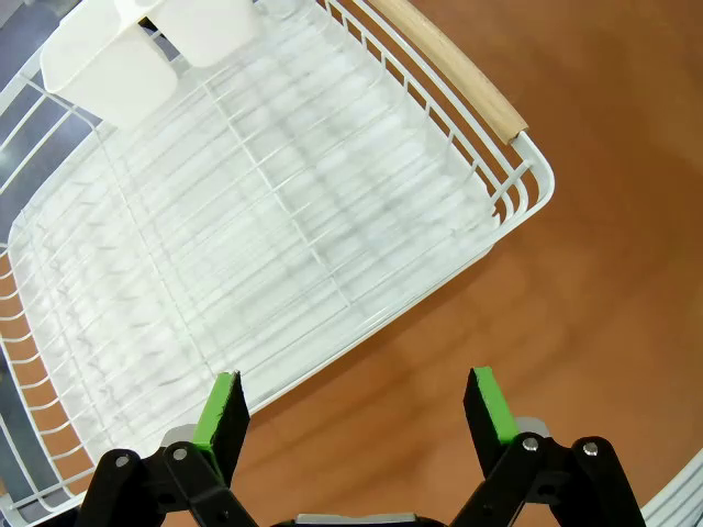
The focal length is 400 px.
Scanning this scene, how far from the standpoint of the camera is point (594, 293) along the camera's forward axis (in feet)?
0.89

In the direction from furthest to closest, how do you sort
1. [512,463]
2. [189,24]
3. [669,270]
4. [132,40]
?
[669,270] → [189,24] → [132,40] → [512,463]

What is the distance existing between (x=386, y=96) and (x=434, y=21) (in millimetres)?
97

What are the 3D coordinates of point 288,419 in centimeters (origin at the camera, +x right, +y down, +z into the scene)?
(-4.8, 11.6, 29.0)

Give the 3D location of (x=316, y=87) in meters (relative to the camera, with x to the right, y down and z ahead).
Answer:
(-0.029, -0.156, 0.316)

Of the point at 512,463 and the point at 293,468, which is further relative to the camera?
the point at 293,468

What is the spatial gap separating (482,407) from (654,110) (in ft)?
1.16

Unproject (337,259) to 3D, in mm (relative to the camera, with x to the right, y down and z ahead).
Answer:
(-10, -8, 298)

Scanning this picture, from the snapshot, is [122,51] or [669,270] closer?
[122,51]

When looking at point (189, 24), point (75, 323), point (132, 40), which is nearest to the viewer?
point (132, 40)

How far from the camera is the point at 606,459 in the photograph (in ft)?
0.28

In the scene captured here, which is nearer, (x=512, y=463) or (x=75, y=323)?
(x=512, y=463)

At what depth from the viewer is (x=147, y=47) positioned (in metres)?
0.22

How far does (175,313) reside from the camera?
1.018ft

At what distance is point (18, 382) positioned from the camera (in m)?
0.32

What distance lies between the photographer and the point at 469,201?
0.953ft

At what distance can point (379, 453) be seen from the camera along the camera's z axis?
0.915 feet

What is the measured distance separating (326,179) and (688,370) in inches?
14.12

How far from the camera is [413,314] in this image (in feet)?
0.94

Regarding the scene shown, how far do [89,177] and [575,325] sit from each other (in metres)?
0.46

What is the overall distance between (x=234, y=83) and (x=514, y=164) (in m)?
0.25

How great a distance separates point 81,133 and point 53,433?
0.33m

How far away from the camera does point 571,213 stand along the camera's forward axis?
28.1 centimetres
